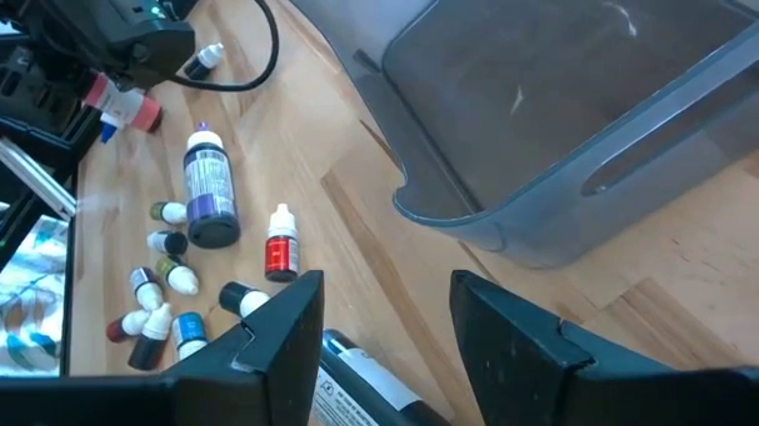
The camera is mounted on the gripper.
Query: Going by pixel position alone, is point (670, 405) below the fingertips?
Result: Yes.
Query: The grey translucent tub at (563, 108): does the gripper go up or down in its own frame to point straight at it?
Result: Up.
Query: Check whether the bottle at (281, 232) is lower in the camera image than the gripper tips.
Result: No.
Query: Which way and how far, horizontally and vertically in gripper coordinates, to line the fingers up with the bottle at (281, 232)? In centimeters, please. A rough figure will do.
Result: Left 6 centimeters, down 3 centimeters.
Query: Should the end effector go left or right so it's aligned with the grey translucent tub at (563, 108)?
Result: Right.
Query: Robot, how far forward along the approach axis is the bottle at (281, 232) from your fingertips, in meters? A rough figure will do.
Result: 0.13 meters.
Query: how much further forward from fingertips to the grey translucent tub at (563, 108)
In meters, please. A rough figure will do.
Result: 0.09 meters.
